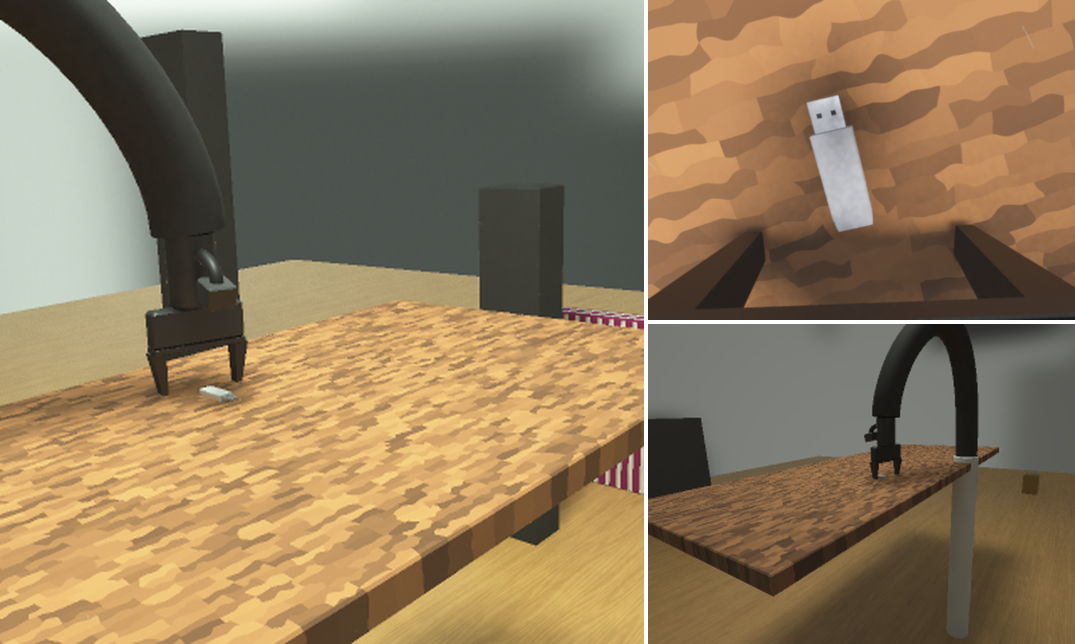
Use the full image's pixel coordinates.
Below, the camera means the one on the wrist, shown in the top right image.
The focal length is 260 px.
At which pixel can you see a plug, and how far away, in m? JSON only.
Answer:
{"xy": [839, 165], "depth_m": 0.098}

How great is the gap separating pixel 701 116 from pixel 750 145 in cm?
2.1

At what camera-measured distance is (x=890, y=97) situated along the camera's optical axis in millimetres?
100

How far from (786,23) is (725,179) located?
0.064 metres

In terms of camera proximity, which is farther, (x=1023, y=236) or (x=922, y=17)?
(x=1023, y=236)

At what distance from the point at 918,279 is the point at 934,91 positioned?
82 mm

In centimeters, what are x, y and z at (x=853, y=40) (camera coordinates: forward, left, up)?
(9.5, 0.3, 4.3)

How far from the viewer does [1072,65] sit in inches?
3.91

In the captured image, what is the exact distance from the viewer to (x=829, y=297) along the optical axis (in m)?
0.120

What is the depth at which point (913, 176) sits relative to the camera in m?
0.108

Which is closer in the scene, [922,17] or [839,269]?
[922,17]

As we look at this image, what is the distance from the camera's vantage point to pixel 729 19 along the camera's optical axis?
0.305ft

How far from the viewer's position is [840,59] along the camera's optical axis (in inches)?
3.81

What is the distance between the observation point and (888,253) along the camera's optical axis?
116 millimetres

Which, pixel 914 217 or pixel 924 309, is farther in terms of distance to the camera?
pixel 914 217

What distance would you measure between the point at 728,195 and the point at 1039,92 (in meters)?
0.130

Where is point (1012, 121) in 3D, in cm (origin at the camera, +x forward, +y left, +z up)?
(10.4, -5.9, 1.5)

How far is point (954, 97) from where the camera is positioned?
0.101 m
